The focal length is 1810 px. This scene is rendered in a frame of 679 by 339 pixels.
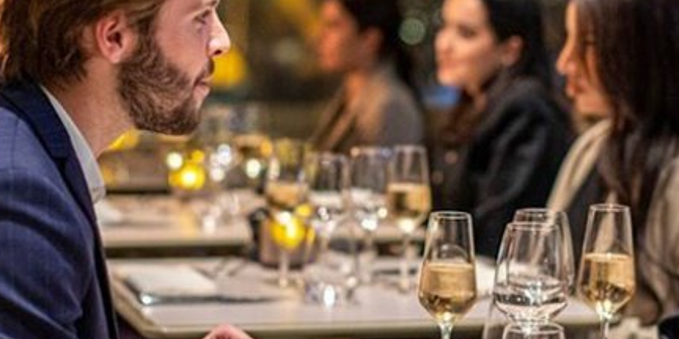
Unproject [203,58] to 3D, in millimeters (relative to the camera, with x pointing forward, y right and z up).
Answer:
(2371, -177, 144)

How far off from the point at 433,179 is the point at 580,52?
1.73 m

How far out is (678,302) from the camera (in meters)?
3.86

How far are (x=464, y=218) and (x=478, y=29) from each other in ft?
9.73

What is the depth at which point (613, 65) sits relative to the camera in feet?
13.3

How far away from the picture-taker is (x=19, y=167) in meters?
2.06

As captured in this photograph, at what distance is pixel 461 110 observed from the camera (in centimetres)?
574

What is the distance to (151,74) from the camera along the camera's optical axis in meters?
2.30

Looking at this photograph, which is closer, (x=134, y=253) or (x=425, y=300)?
(x=425, y=300)

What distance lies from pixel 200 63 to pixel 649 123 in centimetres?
187

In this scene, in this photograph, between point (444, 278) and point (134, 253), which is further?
point (134, 253)

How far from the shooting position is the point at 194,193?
17.7 feet

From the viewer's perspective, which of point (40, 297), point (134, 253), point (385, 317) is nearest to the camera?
point (40, 297)

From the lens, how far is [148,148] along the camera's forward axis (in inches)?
281

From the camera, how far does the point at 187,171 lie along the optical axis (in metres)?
5.41

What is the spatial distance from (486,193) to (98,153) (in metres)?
3.11

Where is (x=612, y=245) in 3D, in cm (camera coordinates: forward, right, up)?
(277, 42, -12)

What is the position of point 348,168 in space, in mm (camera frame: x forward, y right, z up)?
(3947, 19, 2)

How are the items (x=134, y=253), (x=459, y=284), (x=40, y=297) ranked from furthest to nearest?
(x=134, y=253) > (x=459, y=284) > (x=40, y=297)

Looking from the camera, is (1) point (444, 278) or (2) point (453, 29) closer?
(1) point (444, 278)

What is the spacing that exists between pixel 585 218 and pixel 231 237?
3.40 ft

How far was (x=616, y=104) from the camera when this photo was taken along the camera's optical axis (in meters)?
4.07

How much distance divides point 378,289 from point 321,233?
171 mm
